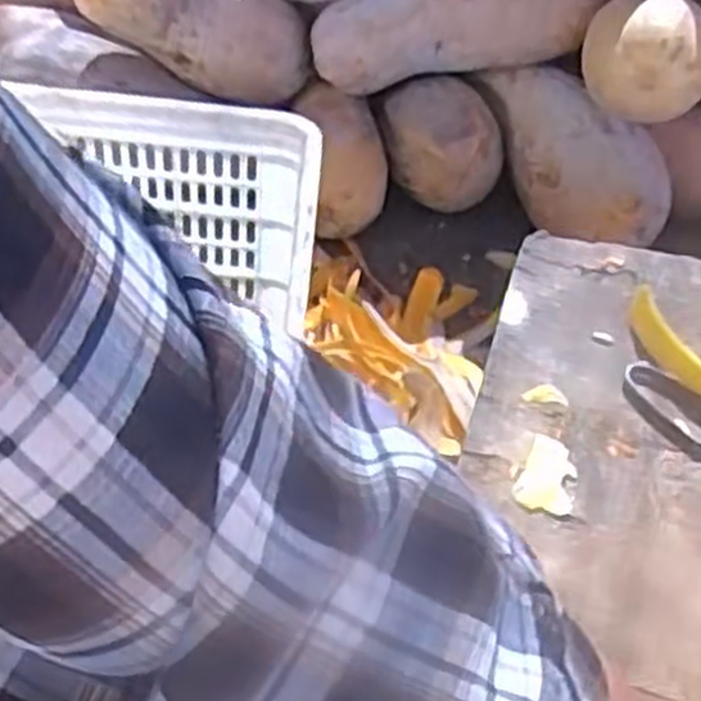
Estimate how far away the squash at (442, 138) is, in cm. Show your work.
Edges: (444, 76), (444, 215)
Physical span ≈ 17.8 cm
Span in the image = 215 − 76 = 139 px
Focal length ≈ 990 px
Depth = focal length × physical span / span in the image = 990 × 17.8 / 139 = 126.8 cm
